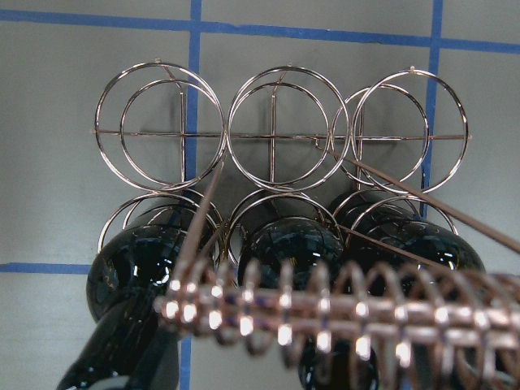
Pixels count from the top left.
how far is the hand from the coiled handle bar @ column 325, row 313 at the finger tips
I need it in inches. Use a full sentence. Measured at the fingertips, my distance to the coiled handle bar @ column 325, row 313 is 1.4 in.
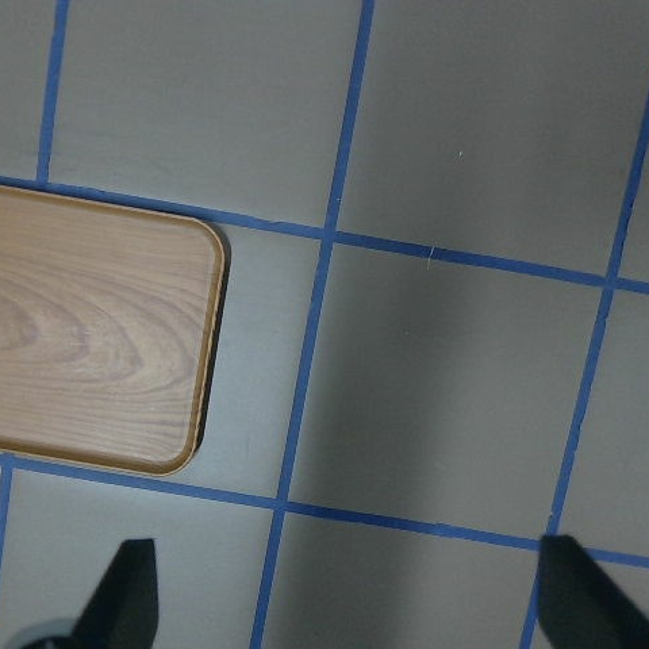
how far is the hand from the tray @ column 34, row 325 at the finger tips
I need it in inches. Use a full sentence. Measured at the fingertips, my distance to the tray @ column 34, row 325 is 17.4 in.
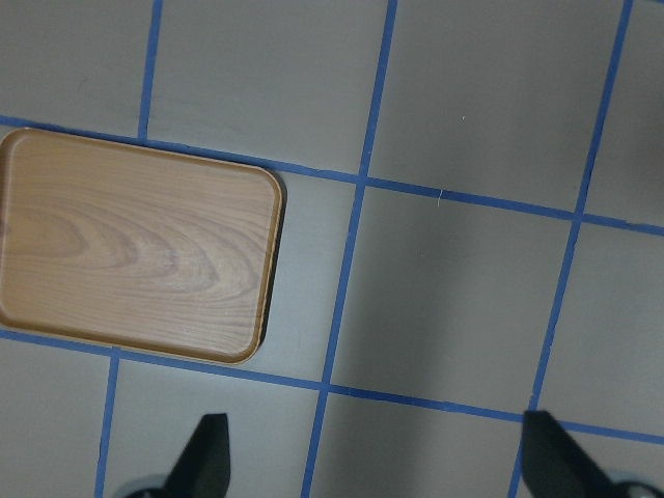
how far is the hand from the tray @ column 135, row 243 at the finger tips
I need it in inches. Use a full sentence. Measured at the fingertips, my distance to the tray @ column 135, row 243 is 17.4 in.
